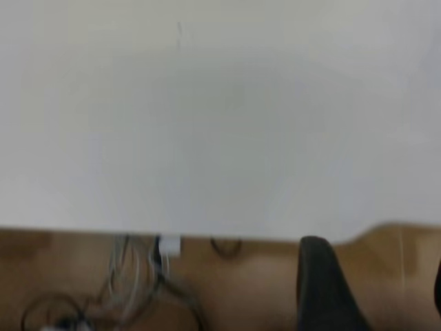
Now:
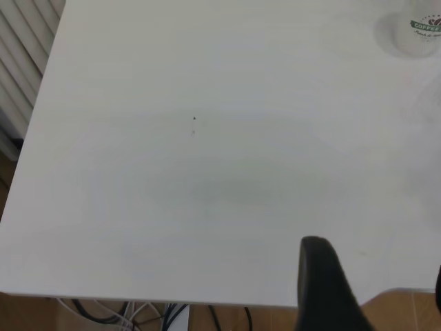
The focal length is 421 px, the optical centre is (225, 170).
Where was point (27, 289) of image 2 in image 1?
[11, 224]
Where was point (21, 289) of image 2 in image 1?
[5, 225]
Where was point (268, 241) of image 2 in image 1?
[258, 175]
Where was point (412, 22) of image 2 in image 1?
out of view
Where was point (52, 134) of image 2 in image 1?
[20, 54]
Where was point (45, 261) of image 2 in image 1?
[26, 195]
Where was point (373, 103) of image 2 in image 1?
[378, 19]
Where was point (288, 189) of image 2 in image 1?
[281, 119]
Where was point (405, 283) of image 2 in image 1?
on the gripper
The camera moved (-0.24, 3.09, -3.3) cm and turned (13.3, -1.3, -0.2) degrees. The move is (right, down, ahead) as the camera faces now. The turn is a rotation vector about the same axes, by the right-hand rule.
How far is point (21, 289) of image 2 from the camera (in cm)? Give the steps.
Match in image 1: (5, 225)
Lens distortion: small
Corrected for the turn = (5, 225) rotated by (-13.3, 1.3, 0.2) degrees = (4, 327)
Shift in y = 327 − 289 = 38 px
Pixels from centre = 327 − 170 = 157 px
Depth = (focal length × move down − pixels from centre × move ahead) / shift = (421 × 3.09 − 157 × (-3.3)) / 38 = (1300.89 − (-518.1)) / 38 = 1818.99 / 38 = 47.9 cm
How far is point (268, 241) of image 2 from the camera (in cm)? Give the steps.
Match in image 1: (258, 175)
Lens distortion: small
Corrected for the turn = (258, 175) rotated by (-13.3, 1.3, 0.2) degrees = (269, 275)
Shift in y = 275 − 241 = 34 px
Pixels from centre = 275 − 170 = 105 px
Depth = (focal length × move down − pixels from centre × move ahead) / shift = (421 × 3.09 − 105 × (-3.3)) / 34 = (1300.89 − (-346.5)) / 34 = 1647.39 / 34 = 48.5 cm
